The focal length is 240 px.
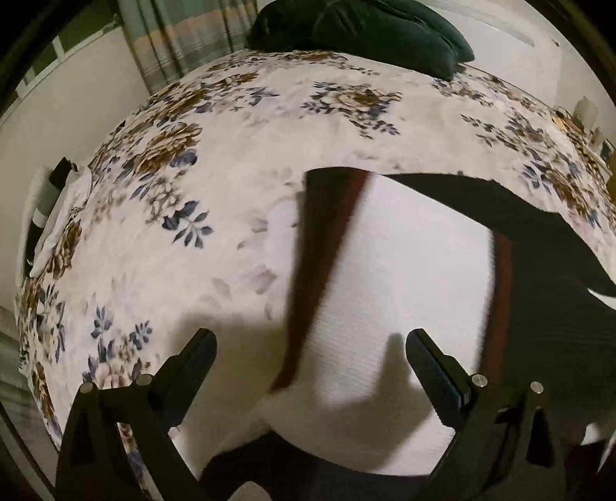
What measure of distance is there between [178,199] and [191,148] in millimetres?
121

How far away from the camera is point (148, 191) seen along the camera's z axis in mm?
283

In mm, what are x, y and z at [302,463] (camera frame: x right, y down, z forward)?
(-4, 142, 121)

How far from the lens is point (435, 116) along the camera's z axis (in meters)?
0.327

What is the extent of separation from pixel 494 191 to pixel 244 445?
13.84 inches

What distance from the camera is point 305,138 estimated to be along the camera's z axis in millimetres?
298

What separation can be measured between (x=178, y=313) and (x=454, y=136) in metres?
0.446

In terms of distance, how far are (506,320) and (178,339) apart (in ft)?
0.906

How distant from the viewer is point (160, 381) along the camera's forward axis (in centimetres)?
6.1

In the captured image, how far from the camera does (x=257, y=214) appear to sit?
238 mm

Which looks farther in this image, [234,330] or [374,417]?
[234,330]

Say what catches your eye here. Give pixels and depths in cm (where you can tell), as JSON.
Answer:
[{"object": "dark green pillow", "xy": [366, 30]}, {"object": "floral bedspread", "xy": [230, 135], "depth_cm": 32.4}]

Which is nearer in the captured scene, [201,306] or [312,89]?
[201,306]

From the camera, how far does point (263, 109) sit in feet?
1.171

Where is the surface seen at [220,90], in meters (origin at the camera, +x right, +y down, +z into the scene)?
(-0.220, -0.420, 0.445)

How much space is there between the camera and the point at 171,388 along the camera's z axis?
62mm

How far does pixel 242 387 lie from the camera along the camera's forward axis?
15.4cm

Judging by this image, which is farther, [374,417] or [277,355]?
[277,355]
